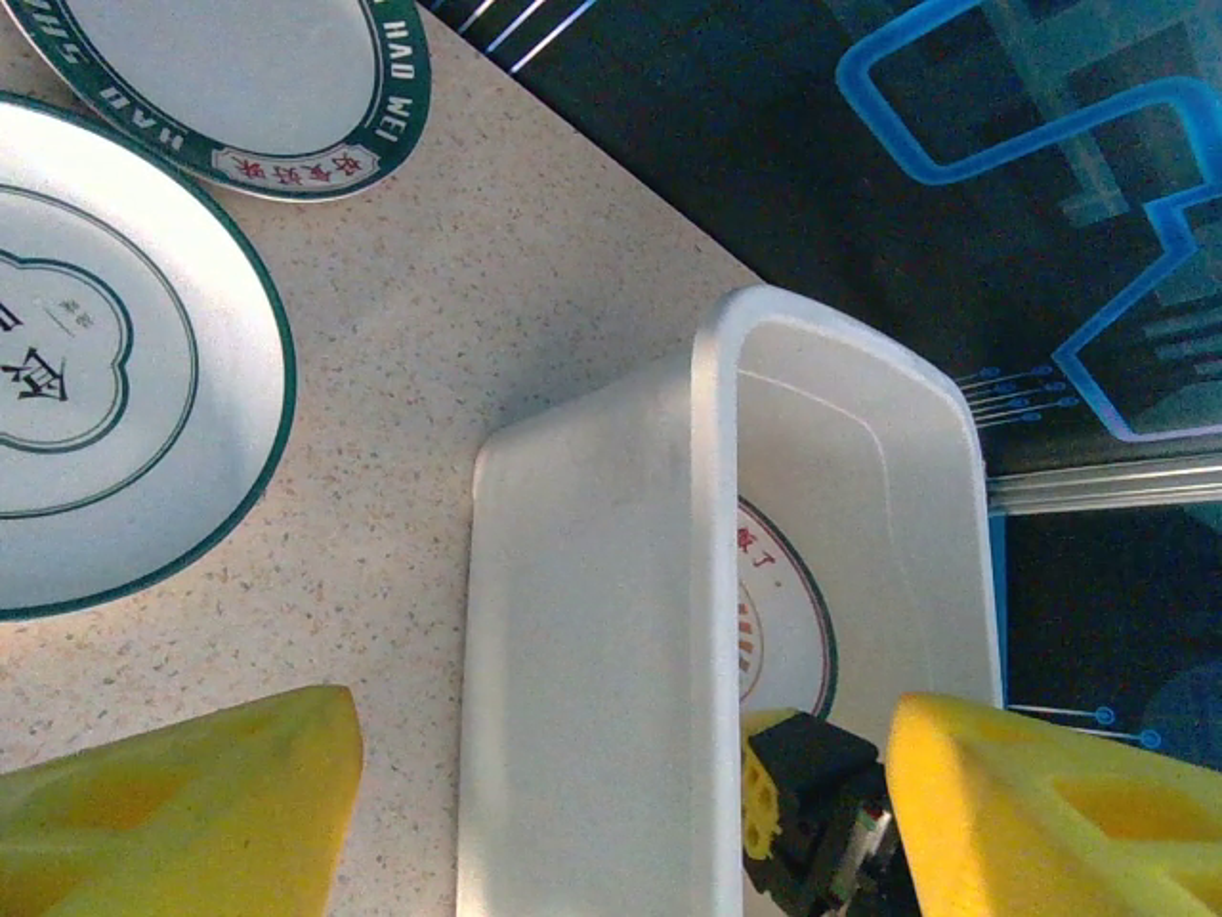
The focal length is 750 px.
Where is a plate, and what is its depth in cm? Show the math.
Position in the image: (146, 344)
Endpoints: (147, 157), (147, 583)
Span in the image = 583 - 157 = 426 px
Actual span ≈ 16.2 cm
Distance = focal length × actual span / span in the image = 750 × 16.2 / 426 = 28.5 cm
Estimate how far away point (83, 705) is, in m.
0.26
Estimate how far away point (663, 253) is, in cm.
51.7
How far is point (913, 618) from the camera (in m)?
0.40
